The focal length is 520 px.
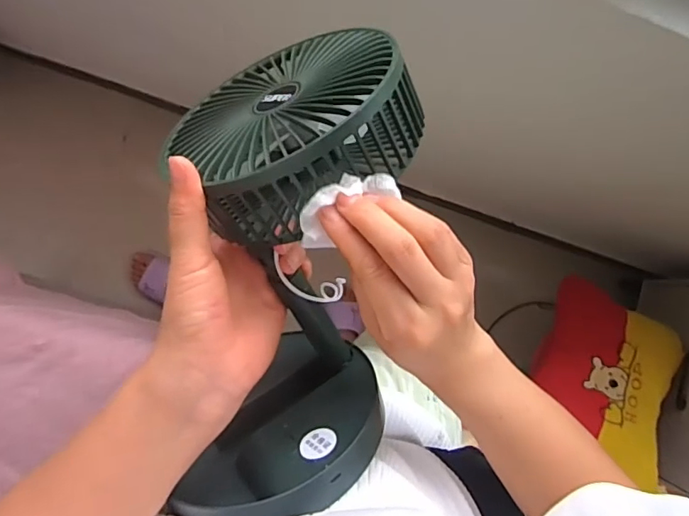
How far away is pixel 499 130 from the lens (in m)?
1.255

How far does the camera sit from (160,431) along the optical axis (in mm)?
300

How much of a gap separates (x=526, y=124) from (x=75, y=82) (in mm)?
1080

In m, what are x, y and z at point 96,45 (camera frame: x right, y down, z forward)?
(-0.572, -0.500, 1.308)

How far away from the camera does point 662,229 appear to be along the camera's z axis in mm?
1227

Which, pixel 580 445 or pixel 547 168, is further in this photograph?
pixel 547 168

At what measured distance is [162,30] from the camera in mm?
1343

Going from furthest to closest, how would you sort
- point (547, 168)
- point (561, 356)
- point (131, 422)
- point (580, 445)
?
point (547, 168)
point (561, 356)
point (580, 445)
point (131, 422)

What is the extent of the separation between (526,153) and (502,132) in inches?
3.16

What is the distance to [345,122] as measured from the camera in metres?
0.269

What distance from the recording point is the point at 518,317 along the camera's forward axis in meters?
1.396

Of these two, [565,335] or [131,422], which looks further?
[565,335]

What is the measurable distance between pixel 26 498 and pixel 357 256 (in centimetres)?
22.9

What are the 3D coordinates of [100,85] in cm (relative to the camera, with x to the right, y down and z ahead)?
(-58.0, -41.8, 134.6)

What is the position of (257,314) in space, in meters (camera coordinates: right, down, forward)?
(-0.054, 0.036, 0.343)

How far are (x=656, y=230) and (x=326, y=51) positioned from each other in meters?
1.217

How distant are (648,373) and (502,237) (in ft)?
1.649

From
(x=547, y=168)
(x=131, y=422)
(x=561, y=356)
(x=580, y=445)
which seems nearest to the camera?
(x=131, y=422)

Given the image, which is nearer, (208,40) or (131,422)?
(131,422)

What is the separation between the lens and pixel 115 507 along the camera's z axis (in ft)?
1.012

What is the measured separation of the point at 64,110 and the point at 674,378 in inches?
61.26

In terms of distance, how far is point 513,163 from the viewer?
4.122ft

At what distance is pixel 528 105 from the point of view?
1188mm
